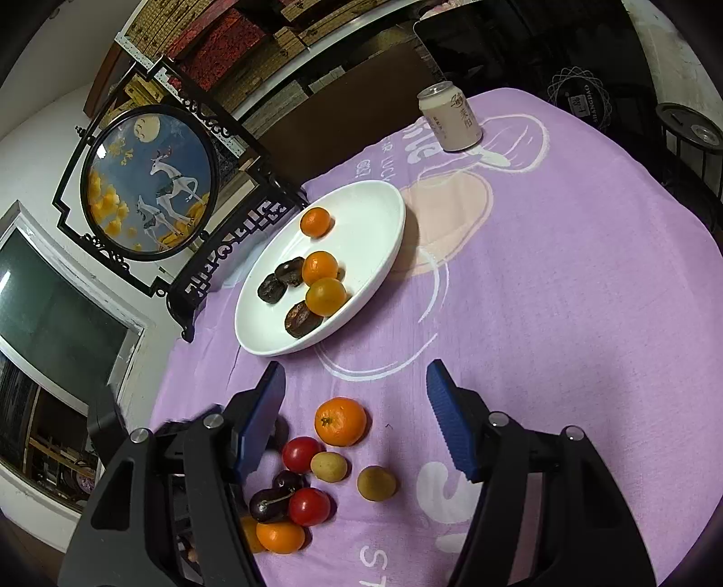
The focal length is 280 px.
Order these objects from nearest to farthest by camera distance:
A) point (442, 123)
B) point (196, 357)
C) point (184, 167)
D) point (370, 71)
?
1. point (442, 123)
2. point (184, 167)
3. point (196, 357)
4. point (370, 71)

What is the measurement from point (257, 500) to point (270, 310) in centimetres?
24.3

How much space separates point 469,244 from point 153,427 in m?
0.64

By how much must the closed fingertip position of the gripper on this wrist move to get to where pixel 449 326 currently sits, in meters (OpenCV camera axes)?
(0.066, -0.013, 0.067)

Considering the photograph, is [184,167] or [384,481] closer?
[384,481]

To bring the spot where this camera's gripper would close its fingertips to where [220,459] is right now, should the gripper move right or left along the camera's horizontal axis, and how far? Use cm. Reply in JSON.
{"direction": "left", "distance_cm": 4.0}

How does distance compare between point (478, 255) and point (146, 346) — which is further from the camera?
point (146, 346)

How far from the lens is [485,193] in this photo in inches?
9.73

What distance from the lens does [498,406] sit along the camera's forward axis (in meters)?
0.14

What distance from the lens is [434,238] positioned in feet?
0.84

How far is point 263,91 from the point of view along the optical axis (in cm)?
85.1

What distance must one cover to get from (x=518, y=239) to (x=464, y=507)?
0.20m

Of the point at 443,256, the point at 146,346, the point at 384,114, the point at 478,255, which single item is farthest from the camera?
the point at 146,346

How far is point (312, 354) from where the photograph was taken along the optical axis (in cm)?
27.0

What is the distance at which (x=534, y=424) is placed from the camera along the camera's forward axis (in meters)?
0.12

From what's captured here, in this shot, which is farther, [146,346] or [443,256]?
[146,346]

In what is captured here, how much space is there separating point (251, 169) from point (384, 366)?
1.380 feet

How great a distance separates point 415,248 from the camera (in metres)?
0.27

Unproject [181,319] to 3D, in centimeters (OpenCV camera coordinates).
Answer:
(-38.9, 5.5, 52.2)

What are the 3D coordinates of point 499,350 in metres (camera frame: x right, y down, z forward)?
(0.092, 0.036, 0.162)

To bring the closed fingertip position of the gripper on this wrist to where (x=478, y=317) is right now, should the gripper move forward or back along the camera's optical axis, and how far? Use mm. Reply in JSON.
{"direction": "forward", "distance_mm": 55}

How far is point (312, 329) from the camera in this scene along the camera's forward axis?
0.874 ft

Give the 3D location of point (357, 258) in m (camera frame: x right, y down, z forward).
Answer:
(-0.001, -0.040, 0.305)

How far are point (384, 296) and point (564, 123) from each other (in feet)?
1.01

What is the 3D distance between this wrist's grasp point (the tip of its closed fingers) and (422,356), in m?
0.08

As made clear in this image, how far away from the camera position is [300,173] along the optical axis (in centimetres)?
114.3
